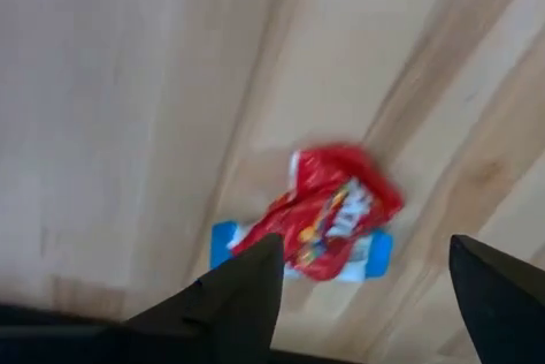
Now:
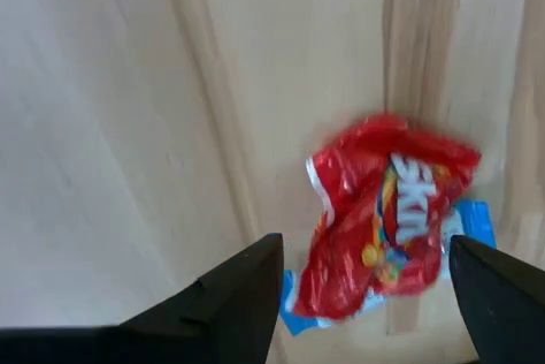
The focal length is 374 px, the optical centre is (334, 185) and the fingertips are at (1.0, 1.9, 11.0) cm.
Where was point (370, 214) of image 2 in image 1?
[319, 207]
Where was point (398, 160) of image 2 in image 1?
[354, 182]
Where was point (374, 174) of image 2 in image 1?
[334, 183]
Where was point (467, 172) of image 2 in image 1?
[391, 212]
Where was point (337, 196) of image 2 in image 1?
[302, 185]
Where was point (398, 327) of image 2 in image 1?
[287, 303]
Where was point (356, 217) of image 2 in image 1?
[309, 204]
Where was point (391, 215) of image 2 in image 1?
[332, 215]
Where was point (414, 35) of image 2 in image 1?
[400, 113]
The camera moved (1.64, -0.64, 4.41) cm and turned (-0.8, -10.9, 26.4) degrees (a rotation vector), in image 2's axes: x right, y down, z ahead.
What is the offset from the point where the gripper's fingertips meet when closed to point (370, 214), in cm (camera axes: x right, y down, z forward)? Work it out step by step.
Same point in image 1: (319, 207)
Lens distortion: small
Corrected for the turn = (319, 207) rotated by (0.8, 10.9, -26.4) degrees = (398, 190)
Shift in x = 398 - 370 = 28 px
Pixels from centre = 398 - 334 = 64 px
Depth = (focal length * move right - pixels from centre * move ahead) / shift = (374 * 1.64 - 64 * 4.41) / 28 = (613.36 - 282.24) / 28 = 331.12 / 28 = 11.8 cm
Right of the camera = (x - centre x) * depth / focal length = (370 - 334) * 11.8 / 374 = 1.1 cm
Down from the camera = (y - centre y) * depth / focal length = (214 - 185) * 11.8 / 374 = 0.9 cm
Offset = (right, down, depth) - fingertips = (1.1, 0.9, 11.8) - (1.0, 1.9, 11.0) = (0.1, -1.0, 0.8) cm
Between the fingers? maybe
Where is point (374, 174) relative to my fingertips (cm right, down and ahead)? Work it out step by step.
Same point in image 1: (334, 183)
Lens distortion: small
Corrected for the turn = (334, 183) rotated by (0.8, 10.9, -26.4) degrees = (401, 162)
Shift in x = 401 - 374 = 27 px
Pixels from centre = 401 - 334 = 67 px
Depth = (focal length * move right - pixels from centre * move ahead) / shift = (374 * 1.64 - 67 * 4.41) / 27 = (613.36 - 295.47) / 27 = 317.89 / 27 = 11.8 cm
Right of the camera = (x - centre x) * depth / focal length = (374 - 334) * 11.8 / 374 = 1.3 cm
Down from the camera = (y - centre y) * depth / focal length = (174 - 185) * 11.8 / 374 = -0.3 cm
Offset = (right, down, depth) - fingertips = (1.3, -0.3, 11.8) - (1.0, 1.9, 11.0) = (0.3, -2.2, 0.8) cm
Between the fingers? no
